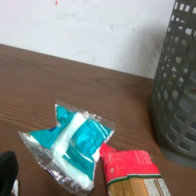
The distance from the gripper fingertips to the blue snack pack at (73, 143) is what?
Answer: Distance is 15.7 cm.
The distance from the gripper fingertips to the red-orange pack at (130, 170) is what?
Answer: Distance is 16.8 cm.
